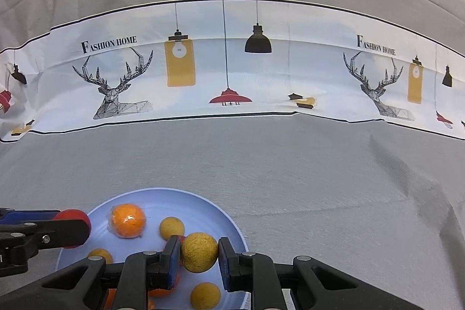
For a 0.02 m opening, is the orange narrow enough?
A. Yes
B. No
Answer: B.
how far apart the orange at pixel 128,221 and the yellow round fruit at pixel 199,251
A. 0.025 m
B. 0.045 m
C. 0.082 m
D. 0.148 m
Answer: D.
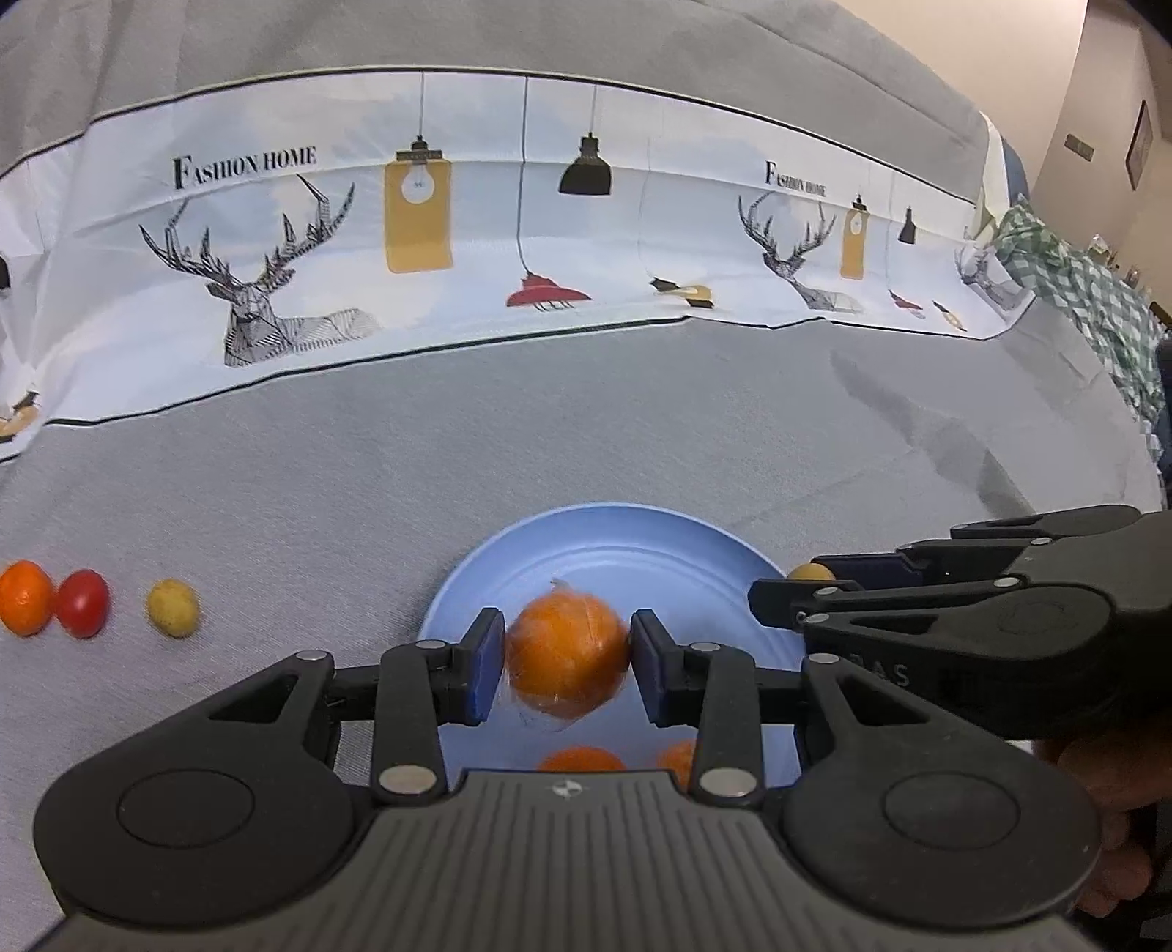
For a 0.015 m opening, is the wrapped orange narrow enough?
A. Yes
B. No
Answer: B.
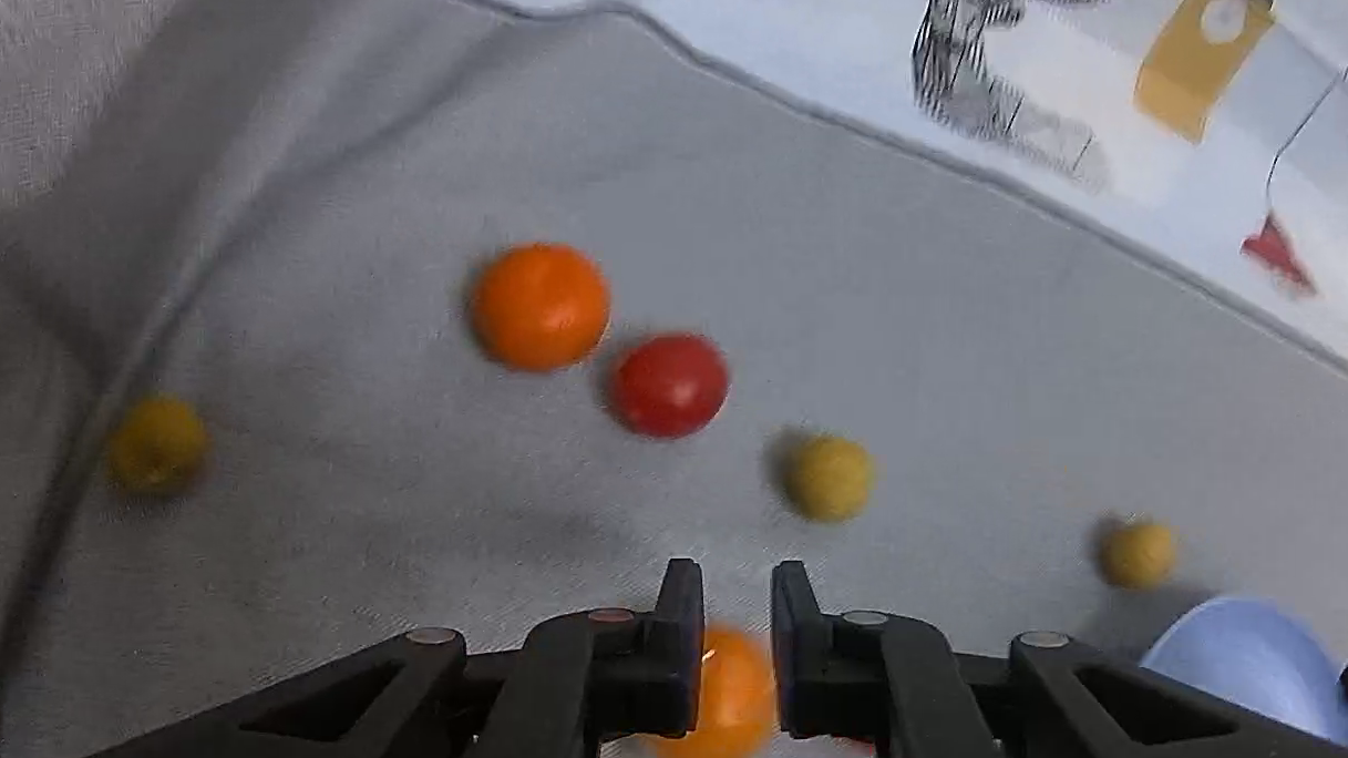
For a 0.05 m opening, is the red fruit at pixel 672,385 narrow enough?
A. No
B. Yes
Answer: B.
